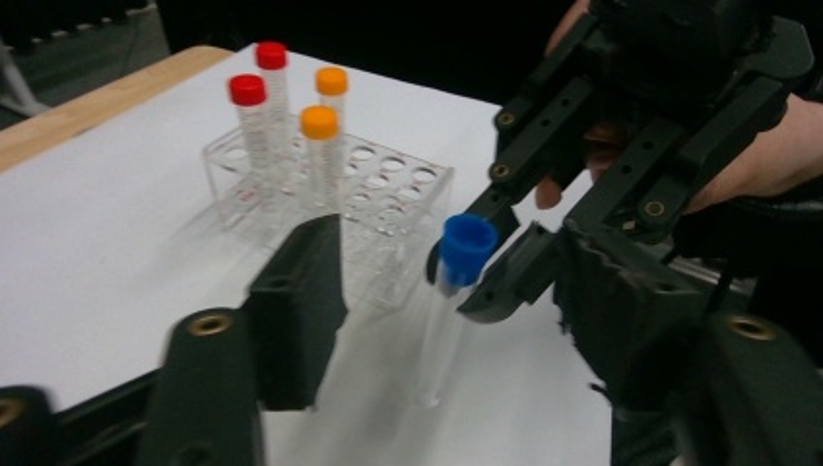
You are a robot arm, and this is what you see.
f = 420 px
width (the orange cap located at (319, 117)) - 19 mm
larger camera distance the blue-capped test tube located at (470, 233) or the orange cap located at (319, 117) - the orange cap
